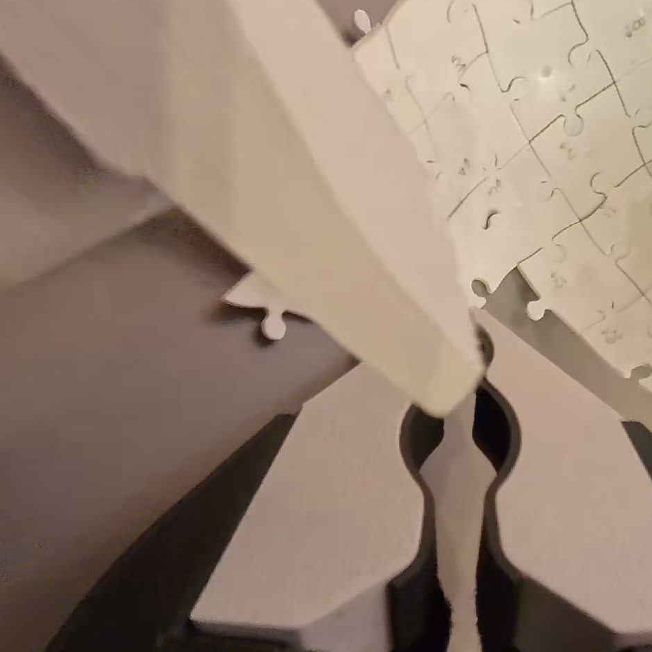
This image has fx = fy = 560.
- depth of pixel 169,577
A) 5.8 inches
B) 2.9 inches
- B) 2.9 inches
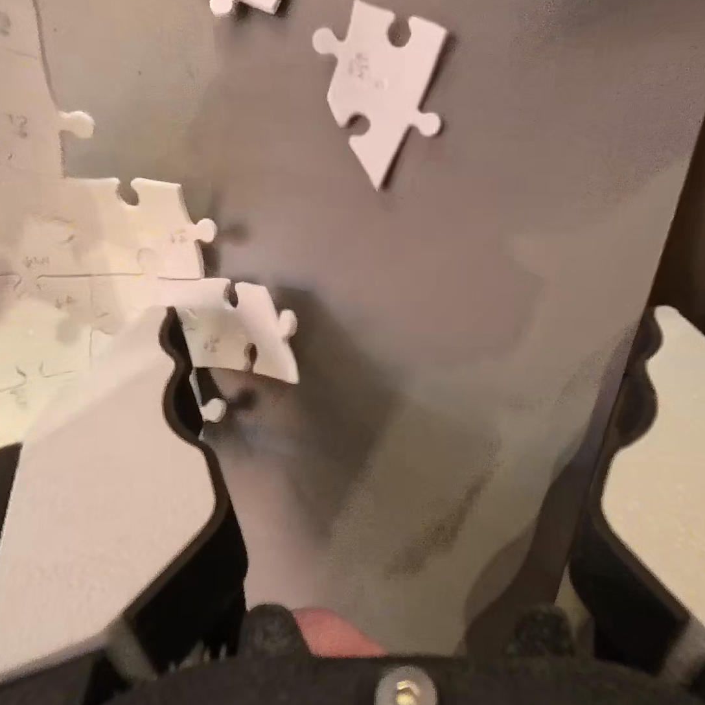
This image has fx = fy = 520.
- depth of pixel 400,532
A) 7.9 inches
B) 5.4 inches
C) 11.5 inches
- B) 5.4 inches
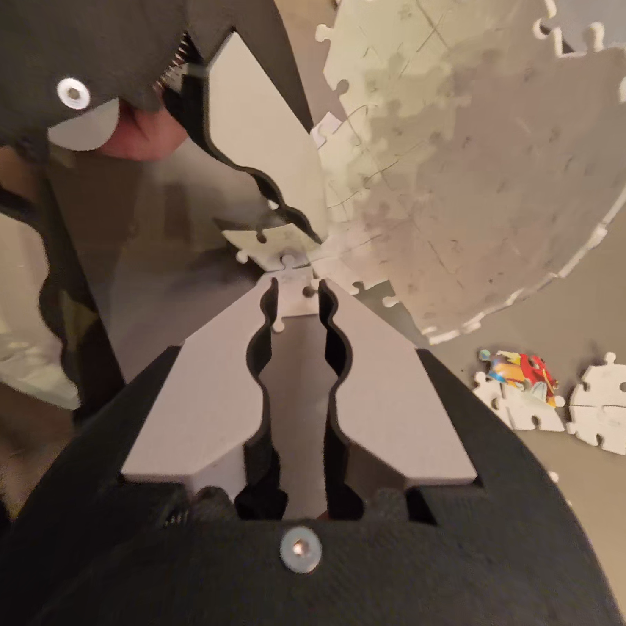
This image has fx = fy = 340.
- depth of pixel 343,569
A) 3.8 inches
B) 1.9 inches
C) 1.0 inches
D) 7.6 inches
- B) 1.9 inches
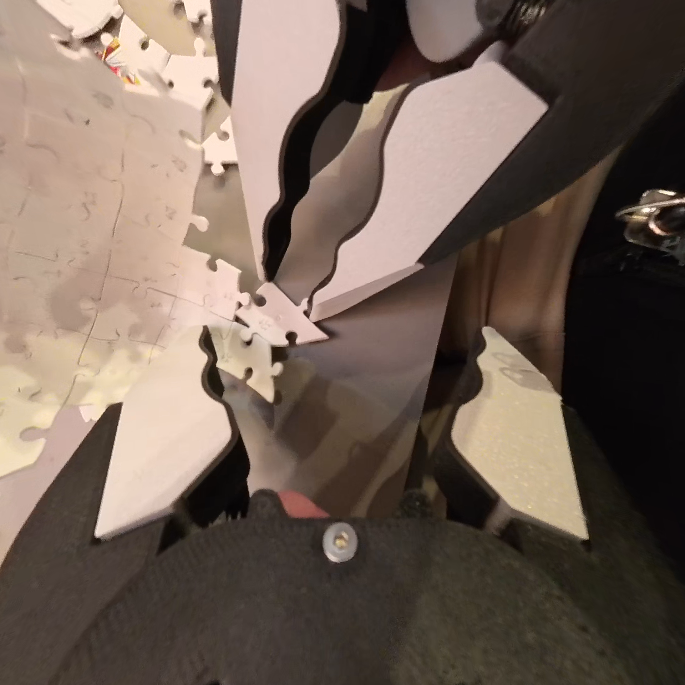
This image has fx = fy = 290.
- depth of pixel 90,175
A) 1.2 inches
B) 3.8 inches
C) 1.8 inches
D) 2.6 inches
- B) 3.8 inches
